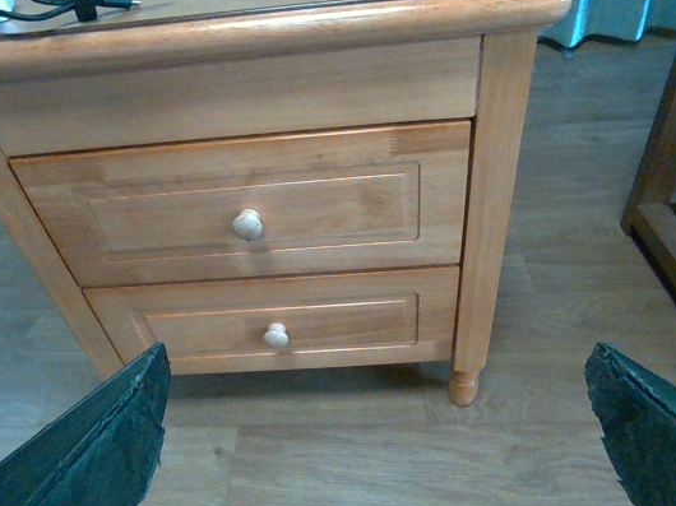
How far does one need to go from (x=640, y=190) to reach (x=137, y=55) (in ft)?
2.614

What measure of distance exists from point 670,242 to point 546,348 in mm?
259

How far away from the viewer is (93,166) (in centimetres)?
40.5

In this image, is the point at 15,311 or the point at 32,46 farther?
the point at 15,311

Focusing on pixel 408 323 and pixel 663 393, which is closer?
pixel 663 393

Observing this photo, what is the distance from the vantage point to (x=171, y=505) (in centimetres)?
58.3

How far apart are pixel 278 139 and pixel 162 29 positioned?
11.1cm

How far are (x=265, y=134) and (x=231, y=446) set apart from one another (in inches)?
16.46

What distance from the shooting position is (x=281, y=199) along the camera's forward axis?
1.397ft

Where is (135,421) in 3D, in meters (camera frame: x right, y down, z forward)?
(-0.034, 0.028, 0.084)

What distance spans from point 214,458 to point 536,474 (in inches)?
14.81

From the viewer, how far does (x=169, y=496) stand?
59.1 centimetres

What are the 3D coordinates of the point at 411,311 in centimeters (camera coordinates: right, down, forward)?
(7.5, 6.0, 52.1)

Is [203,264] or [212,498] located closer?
[203,264]

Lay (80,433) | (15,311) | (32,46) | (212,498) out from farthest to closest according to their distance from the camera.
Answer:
1. (15,311)
2. (212,498)
3. (32,46)
4. (80,433)

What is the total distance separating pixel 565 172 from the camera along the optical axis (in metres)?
1.015

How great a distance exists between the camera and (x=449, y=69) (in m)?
0.353

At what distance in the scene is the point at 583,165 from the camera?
1.030 m

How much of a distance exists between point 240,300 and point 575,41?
143.3cm

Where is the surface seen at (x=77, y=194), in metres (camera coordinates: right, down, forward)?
(-0.221, -0.050, 0.422)

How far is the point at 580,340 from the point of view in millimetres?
706

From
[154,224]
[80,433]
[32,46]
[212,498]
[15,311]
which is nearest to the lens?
[80,433]

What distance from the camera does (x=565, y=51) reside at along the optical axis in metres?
1.473
